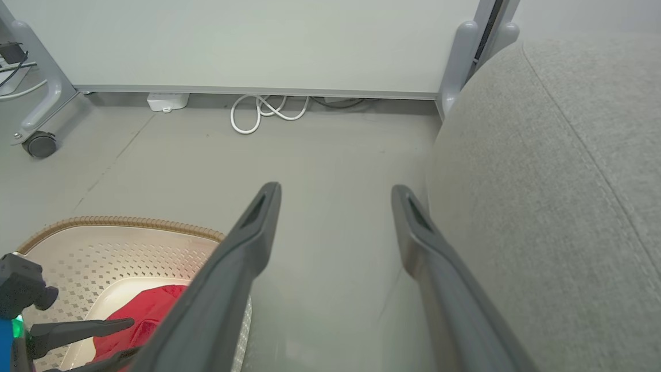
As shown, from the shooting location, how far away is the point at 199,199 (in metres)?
0.568

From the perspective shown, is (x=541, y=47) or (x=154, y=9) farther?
(x=154, y=9)

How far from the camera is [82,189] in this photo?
0.587 metres

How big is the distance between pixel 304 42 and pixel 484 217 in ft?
1.658

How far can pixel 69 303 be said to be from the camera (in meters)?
0.388

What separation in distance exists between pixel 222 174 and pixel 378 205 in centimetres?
33.6

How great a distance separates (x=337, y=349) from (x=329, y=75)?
0.535 m

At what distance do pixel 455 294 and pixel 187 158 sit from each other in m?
0.677

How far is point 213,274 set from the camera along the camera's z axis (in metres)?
0.070

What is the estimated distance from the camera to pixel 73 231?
0.356 metres

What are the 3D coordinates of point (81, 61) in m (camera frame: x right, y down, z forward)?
(-0.593, -0.295, 0.644)

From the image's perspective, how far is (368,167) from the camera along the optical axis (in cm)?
61.3

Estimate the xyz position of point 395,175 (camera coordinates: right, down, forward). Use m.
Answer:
(0.137, -0.022, 0.597)

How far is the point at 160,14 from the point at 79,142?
1.261 ft

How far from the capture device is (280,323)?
427 mm

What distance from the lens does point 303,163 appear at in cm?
62.4

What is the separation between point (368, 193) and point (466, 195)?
0.299 metres

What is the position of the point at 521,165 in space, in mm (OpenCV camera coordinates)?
(145, -15, 206)

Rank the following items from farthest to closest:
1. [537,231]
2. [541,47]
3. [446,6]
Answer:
[446,6]
[541,47]
[537,231]

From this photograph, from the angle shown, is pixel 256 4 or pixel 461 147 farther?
pixel 256 4

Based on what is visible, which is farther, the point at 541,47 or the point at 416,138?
the point at 416,138

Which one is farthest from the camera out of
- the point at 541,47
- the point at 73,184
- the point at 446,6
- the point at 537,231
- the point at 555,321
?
the point at 73,184

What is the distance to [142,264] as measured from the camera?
1.379 feet
